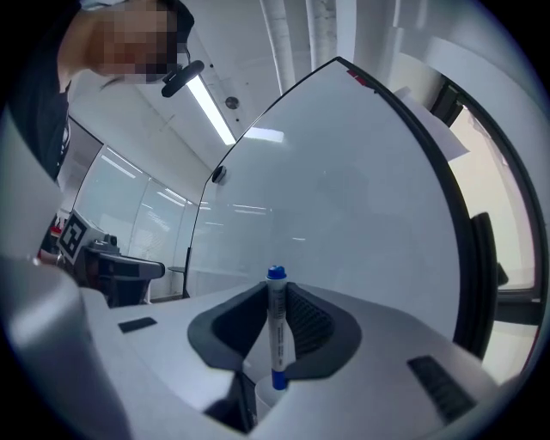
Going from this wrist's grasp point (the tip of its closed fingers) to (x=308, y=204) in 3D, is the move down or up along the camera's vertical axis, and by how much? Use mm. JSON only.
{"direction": "up", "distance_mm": 76}

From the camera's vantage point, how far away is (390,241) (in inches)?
4.20

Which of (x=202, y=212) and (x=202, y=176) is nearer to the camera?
(x=202, y=212)

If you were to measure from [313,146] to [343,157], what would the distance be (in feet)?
0.245

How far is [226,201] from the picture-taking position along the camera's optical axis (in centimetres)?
48.4

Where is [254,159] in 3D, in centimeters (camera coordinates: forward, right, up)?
(39.5, -7.0, 19.3)

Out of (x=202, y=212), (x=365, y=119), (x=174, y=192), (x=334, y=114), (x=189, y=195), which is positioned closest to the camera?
(x=365, y=119)

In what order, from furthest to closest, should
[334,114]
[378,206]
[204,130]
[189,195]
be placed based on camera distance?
[189,195], [204,130], [334,114], [378,206]

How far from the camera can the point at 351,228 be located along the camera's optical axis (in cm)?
14.2

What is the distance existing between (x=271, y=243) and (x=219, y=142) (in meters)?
3.157

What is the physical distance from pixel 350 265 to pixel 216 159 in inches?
147.89

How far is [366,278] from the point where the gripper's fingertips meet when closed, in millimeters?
104

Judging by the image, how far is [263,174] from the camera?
0.326m

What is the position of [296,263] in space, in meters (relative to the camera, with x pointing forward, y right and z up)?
(0.187, 0.029, -0.067)

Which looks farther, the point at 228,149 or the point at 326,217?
the point at 228,149

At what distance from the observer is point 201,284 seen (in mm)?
507

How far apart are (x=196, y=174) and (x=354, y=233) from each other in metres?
3.845

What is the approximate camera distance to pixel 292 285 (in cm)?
10.2

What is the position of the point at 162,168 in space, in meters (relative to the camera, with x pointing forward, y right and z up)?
(2.157, -2.456, 1.100)

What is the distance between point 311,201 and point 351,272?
11.5 centimetres

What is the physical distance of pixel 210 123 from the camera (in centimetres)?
203.9

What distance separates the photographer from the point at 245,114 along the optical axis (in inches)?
74.93

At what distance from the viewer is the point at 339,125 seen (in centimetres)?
18.6

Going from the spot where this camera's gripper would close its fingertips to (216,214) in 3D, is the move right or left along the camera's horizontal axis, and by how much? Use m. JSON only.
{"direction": "left", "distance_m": 0.256}

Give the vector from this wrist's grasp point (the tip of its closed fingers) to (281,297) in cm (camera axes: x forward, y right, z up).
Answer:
(-0.4, 1.1, -1.6)

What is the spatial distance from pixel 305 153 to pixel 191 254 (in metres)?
0.972

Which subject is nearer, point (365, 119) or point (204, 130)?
point (365, 119)
